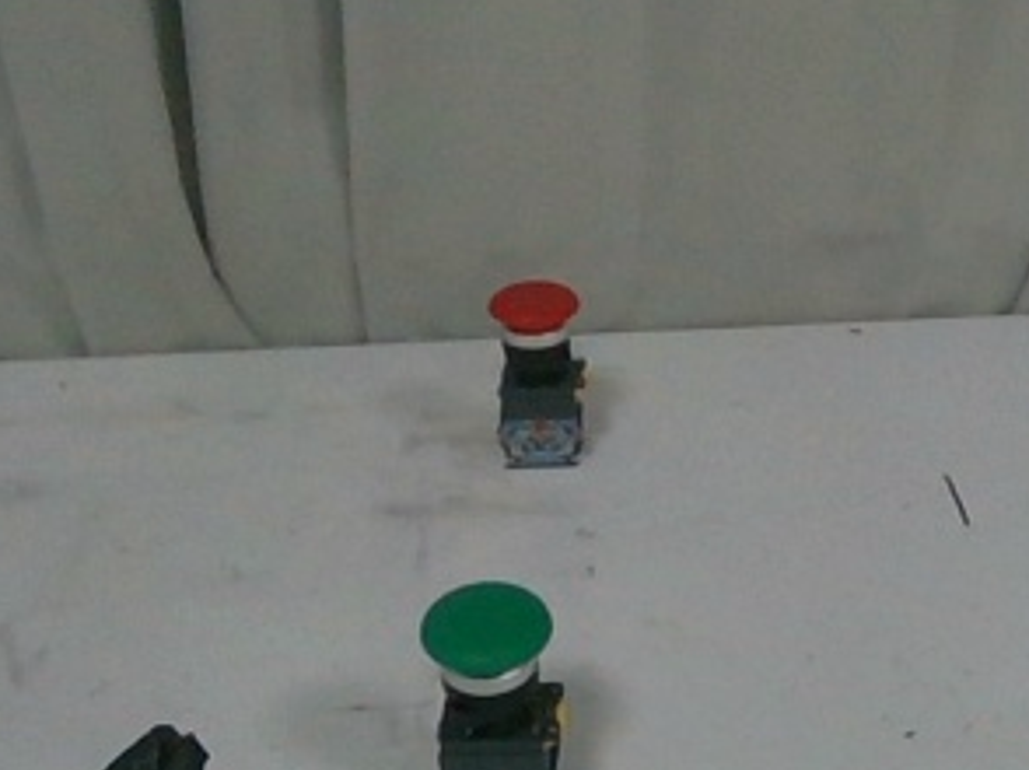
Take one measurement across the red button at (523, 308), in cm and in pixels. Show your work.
Actual size: about 3.6 cm
Edges: (491, 308), (579, 308)
Apparent size = 579 - 491 = 88 px
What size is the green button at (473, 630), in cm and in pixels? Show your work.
Actual size: about 3.7 cm
Edges: (421, 630), (551, 630)
Apparent size = 551 - 421 = 130 px
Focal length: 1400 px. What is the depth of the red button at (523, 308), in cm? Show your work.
Depth = focal length * actual size / apparent size = 1400 * 3.6 / 88 = 57.3 cm
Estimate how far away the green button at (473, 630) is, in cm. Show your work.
Depth = focal length * actual size / apparent size = 1400 * 3.7 / 130 = 39.8 cm
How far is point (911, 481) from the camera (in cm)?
59.1
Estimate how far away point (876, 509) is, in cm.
57.4
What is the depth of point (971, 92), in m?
0.634
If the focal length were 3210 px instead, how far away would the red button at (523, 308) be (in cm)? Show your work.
Depth = focal length * actual size / apparent size = 3210 * 3.6 / 88 = 131.3 cm
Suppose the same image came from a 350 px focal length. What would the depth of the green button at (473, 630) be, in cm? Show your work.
Depth = focal length * actual size / apparent size = 350 * 3.7 / 130 = 10.0 cm
